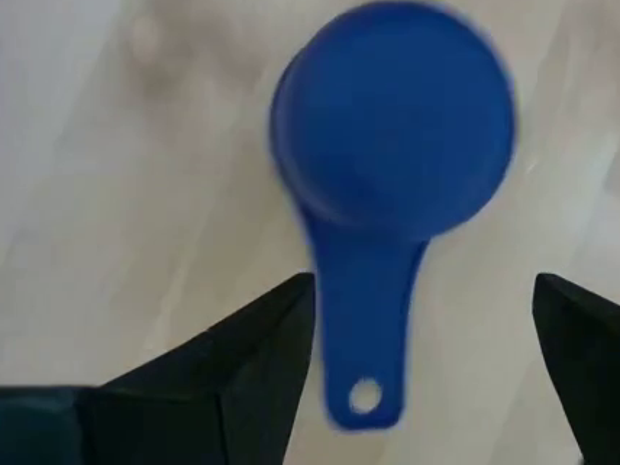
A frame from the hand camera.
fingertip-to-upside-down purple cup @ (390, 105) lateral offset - 0.007m left.
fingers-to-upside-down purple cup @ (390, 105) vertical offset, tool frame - 0.039m up.
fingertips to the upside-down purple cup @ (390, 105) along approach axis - 0.029m.
